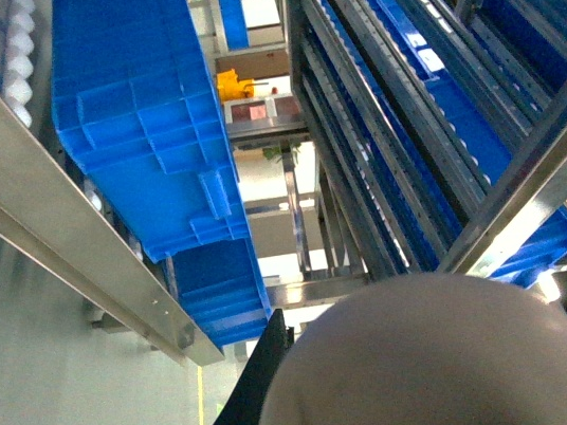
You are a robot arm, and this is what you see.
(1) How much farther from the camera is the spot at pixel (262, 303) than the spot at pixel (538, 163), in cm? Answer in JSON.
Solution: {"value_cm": 38.2}
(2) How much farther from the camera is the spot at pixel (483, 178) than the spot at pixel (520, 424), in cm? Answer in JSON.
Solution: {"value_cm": 63.4}
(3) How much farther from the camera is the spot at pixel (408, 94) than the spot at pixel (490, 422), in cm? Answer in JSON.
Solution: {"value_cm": 72.7}
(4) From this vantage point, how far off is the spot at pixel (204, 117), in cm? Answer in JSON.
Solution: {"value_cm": 42.1}
